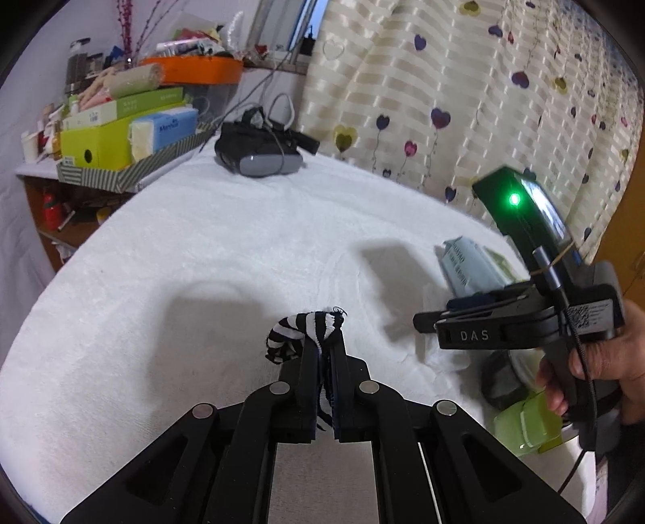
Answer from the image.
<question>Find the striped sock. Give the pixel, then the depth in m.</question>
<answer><300, 335>, 0.123 meters</answer>
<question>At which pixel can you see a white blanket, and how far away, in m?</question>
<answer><202, 250>, 0.220 meters</answer>
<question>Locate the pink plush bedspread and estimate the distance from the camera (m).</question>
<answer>no pink plush bedspread visible</answer>
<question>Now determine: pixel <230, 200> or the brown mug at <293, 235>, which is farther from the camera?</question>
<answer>not in the image</answer>
